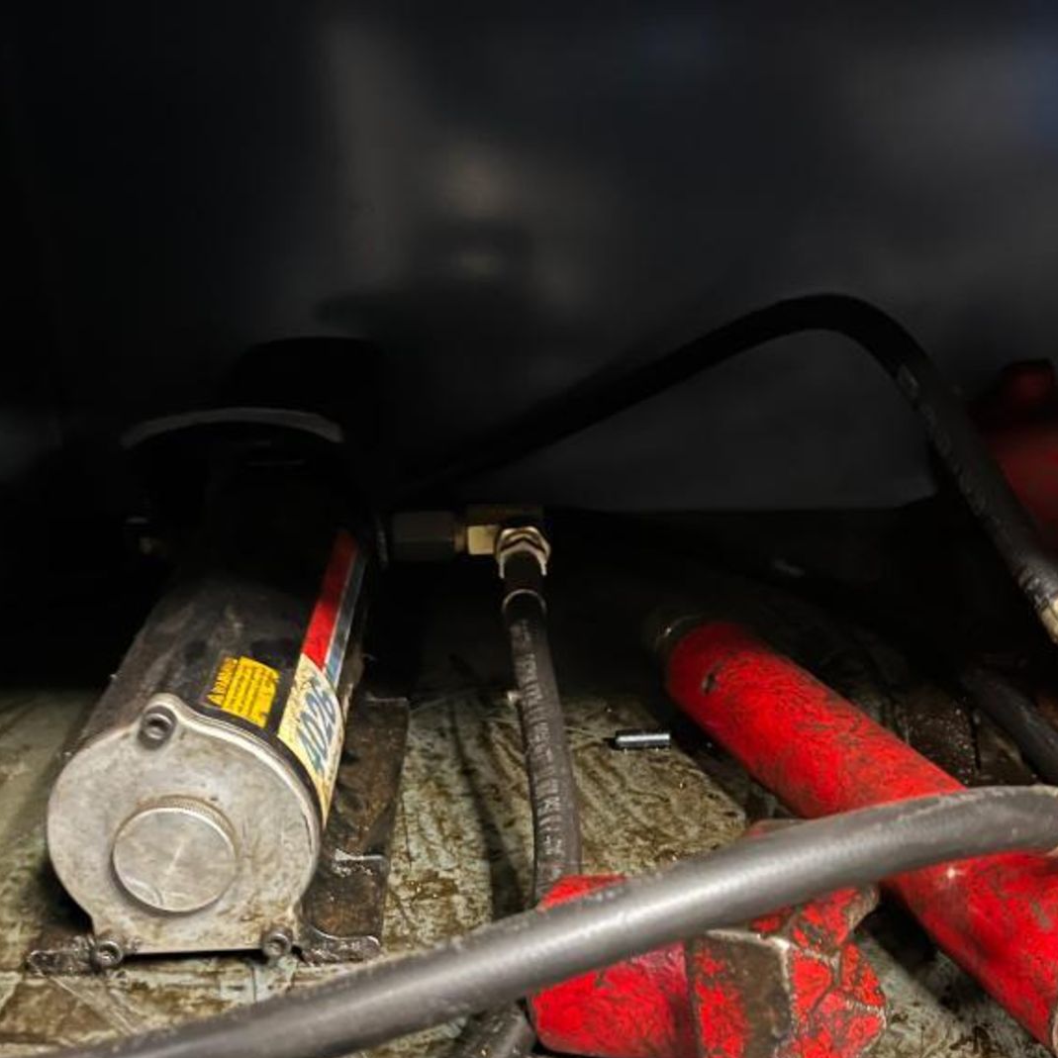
Work out which of the black cylindrical pump motor near x=229, y=671 and the black rubber hose near x=272, y=1021 is closer to the camera.
1) the black cylindrical pump motor
2) the black rubber hose
Answer:
2) the black rubber hose
the black cylindrical pump motor near x=229, y=671, width
1) 146 mm
2) 81 mm
3) 45 mm
4) 25 mm
Answer:
2) 81 mm
